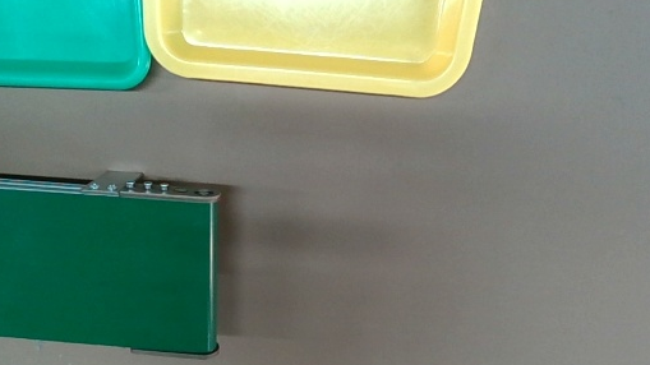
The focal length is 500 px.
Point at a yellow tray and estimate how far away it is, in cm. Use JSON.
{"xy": [335, 12], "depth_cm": 41.1}
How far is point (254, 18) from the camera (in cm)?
41.5
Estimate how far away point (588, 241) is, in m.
0.478
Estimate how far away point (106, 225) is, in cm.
42.1
